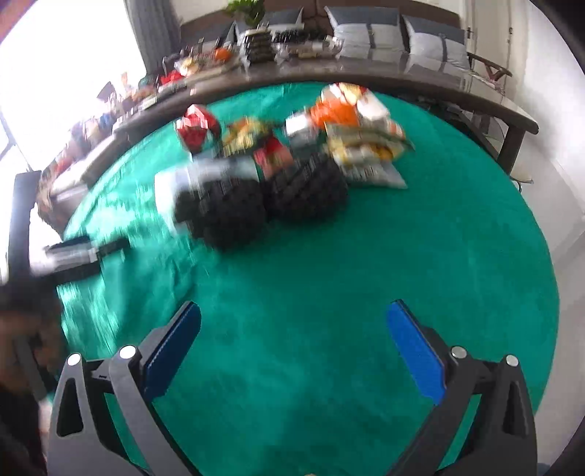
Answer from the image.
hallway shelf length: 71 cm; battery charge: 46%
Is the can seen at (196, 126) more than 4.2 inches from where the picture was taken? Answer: yes
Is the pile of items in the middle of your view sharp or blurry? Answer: It looks blurry, as if smeared by motion.
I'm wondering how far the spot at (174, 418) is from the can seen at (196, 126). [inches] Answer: 11.0
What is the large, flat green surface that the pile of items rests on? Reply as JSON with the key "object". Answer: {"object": "table"}
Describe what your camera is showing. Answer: A cluttered pile of dark, white, orange and yellow items sits on a green table, with gripper fingers at the bottom of the view and a dark bench with cushions behind.
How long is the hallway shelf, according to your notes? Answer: 71 cm
